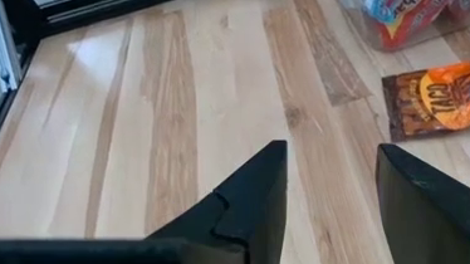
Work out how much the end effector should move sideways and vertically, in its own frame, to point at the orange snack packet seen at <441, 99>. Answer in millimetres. You'd move 117 mm right and 78 mm down.
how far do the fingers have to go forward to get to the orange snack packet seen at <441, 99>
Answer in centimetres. About 23.6 cm, forward only.
